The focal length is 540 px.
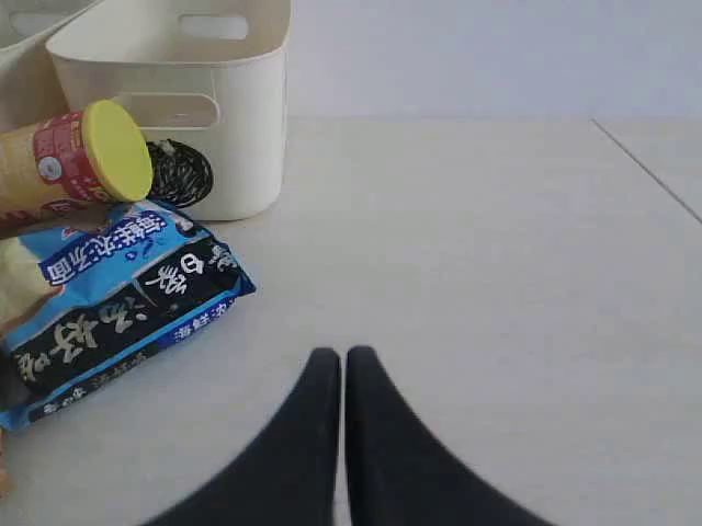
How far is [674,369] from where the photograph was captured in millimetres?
349

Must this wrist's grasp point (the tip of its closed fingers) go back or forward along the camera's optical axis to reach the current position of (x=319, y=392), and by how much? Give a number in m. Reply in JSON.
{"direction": "back", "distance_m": 0.027}

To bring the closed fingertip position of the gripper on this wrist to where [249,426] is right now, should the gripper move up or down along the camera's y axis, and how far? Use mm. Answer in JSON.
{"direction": "down", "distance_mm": 75}

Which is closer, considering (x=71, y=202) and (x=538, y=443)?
(x=538, y=443)

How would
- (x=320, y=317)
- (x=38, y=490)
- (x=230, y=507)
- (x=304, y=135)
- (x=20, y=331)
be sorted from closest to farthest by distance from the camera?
1. (x=230, y=507)
2. (x=38, y=490)
3. (x=20, y=331)
4. (x=320, y=317)
5. (x=304, y=135)

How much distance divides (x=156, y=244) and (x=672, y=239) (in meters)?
0.419

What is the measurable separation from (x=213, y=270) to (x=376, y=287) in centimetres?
12.4

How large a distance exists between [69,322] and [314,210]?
0.235 m

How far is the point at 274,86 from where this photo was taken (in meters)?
0.428

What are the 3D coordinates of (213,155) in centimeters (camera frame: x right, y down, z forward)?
(-10.7, -6.7, 42.9)

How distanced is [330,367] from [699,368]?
0.340 metres

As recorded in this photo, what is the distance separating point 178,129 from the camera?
1.347 ft

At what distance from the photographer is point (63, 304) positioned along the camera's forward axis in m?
0.318

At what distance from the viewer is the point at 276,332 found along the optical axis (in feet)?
1.210

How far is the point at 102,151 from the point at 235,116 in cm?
11.1

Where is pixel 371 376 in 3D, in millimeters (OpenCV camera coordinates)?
(4, 25, 100)

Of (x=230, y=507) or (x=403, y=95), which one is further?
(x=403, y=95)

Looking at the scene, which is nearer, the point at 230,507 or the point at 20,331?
the point at 230,507

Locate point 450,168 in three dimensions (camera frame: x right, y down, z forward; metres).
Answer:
(0.106, -0.075, 0.566)

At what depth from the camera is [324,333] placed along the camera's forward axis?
1.209ft

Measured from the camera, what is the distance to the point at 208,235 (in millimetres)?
370

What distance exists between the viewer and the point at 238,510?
6.1cm

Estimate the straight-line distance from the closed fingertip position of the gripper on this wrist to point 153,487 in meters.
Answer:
0.211

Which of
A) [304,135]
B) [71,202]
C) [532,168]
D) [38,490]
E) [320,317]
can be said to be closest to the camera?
[38,490]

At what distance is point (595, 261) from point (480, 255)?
91mm

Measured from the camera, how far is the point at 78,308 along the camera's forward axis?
0.317m

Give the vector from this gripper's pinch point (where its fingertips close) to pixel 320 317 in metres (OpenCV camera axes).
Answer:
(-0.019, 0.023, 0.261)
